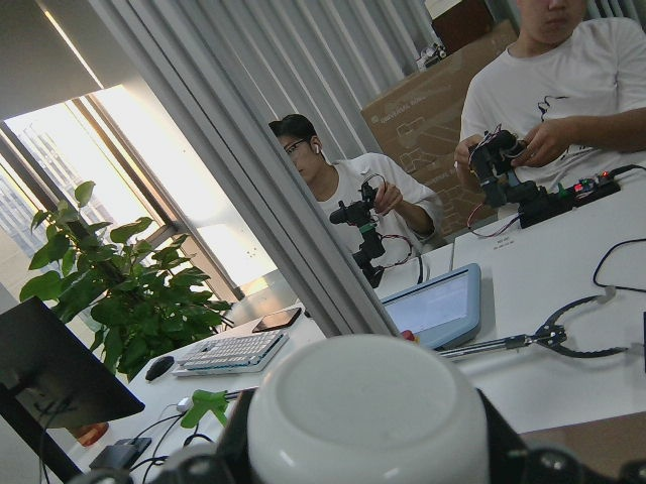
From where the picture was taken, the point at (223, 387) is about 45.9 inches away.
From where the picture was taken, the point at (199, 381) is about 50.5 inches away.
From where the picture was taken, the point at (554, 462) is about 4.1 inches away.
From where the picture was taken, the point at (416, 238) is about 56.1 inches away.
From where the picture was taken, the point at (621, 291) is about 27.3 inches away.
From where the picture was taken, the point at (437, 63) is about 102.3 inches away.
